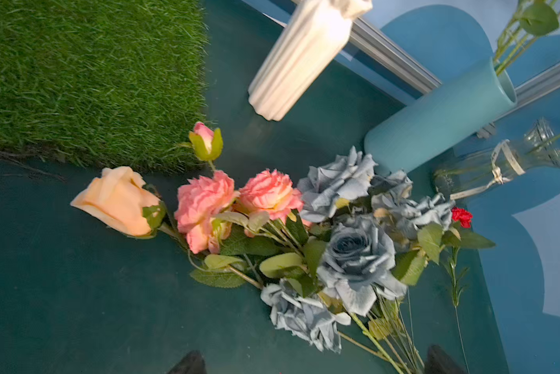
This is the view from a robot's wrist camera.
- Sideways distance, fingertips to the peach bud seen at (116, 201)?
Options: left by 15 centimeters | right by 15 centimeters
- left by 15 centimeters
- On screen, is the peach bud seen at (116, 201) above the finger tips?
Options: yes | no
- yes
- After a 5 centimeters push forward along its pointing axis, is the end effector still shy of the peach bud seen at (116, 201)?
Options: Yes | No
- Yes
